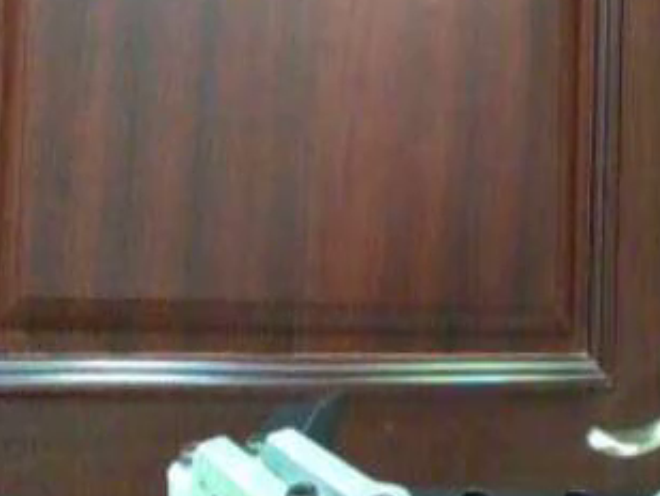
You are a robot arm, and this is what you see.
| sensor-to-silver lever door handle @ (639, 439) distance | 17.0 inches |
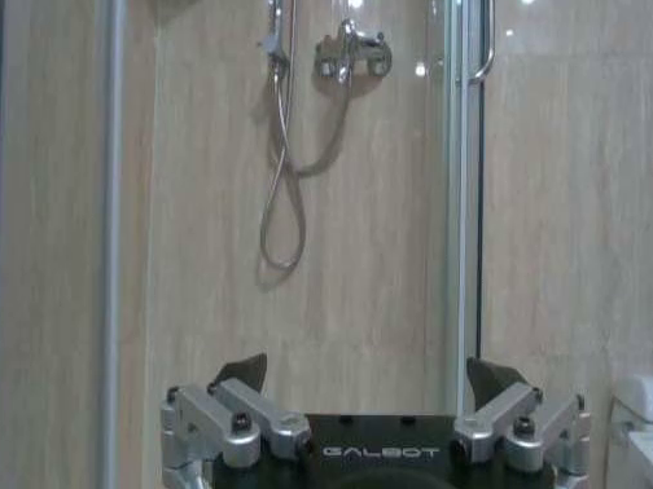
| sensor-to-point at (255, 344) distance | 43.8 inches |
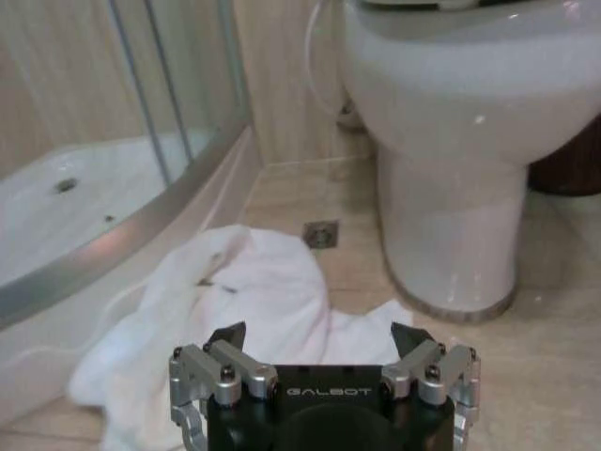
| sensor-to-towel @ (254, 309) distance | 22.9 inches |
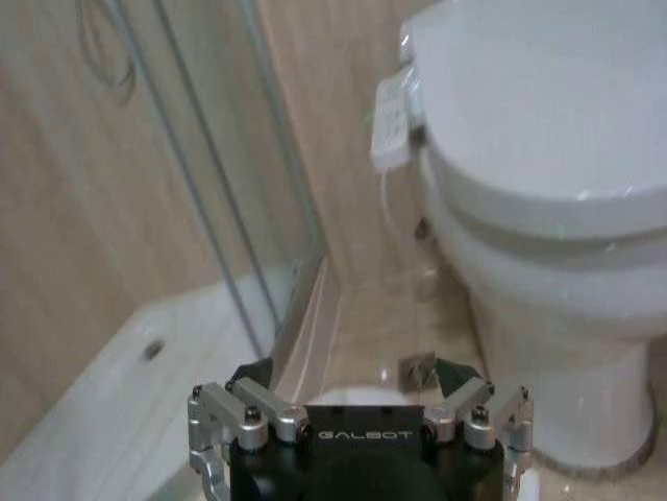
| sensor-to-point at (522, 430) distance | 6.1 inches |
